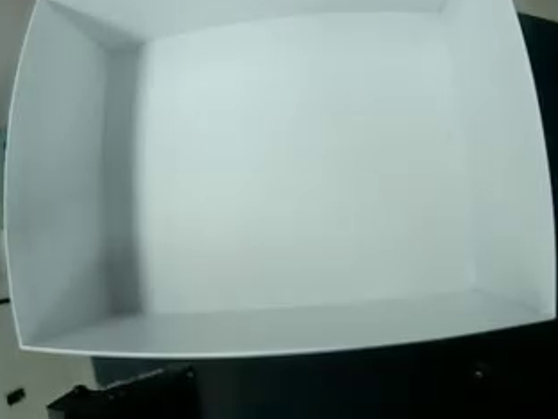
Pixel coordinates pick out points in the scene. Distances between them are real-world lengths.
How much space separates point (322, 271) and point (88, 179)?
248 mm

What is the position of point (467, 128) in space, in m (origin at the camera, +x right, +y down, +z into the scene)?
(0.170, -0.078, 0.311)

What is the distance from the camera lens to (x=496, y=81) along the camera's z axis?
0.239 meters

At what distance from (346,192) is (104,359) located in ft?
1.021

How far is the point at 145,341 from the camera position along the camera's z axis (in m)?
0.248

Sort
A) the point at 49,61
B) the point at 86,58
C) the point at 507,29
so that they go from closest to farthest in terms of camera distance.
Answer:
1. the point at 507,29
2. the point at 49,61
3. the point at 86,58

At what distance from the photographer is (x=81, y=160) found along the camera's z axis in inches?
13.18

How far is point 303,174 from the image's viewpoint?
0.344 metres

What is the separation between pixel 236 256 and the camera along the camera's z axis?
34.7 centimetres

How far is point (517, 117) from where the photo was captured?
21.3 cm

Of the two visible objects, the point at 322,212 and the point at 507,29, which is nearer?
the point at 507,29

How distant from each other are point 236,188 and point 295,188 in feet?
0.180

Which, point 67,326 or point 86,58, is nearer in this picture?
point 67,326

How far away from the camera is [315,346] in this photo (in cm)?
20.7

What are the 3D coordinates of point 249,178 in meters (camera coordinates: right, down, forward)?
(-0.028, -0.029, 0.350)

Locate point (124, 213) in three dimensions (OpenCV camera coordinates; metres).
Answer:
(-0.159, 0.002, 0.366)

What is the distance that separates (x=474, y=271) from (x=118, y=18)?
0.427 metres

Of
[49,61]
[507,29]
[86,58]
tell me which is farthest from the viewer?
[86,58]

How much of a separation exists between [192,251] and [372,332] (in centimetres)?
19.5

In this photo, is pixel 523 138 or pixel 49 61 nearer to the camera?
pixel 523 138

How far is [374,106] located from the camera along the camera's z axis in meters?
0.339

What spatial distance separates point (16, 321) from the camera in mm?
222

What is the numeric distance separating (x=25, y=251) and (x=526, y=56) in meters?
0.380
